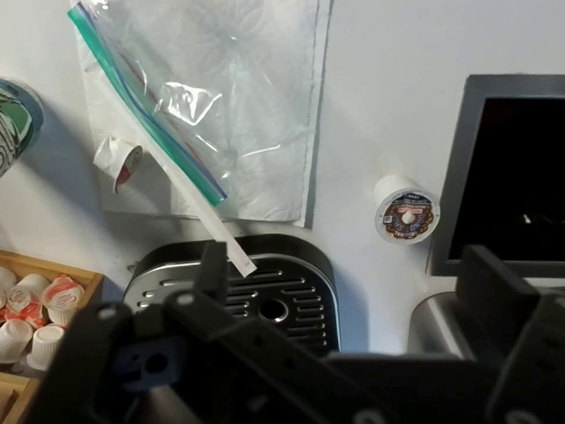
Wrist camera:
The camera sees pixel (x=509, y=272) at a depth of 0.138 metres.
Comparing how far pixel (x=157, y=345) and pixel (x=372, y=58) are from the camera, the nearer is pixel (x=157, y=345).
Seen from the camera, the stick located at (x=208, y=219) lies at a depth of 0.352 metres.
Pixel (x=116, y=256) has a depth from the camera of 0.409 metres.
The distance between the lens and pixel (x=346, y=95) is 0.339 metres.
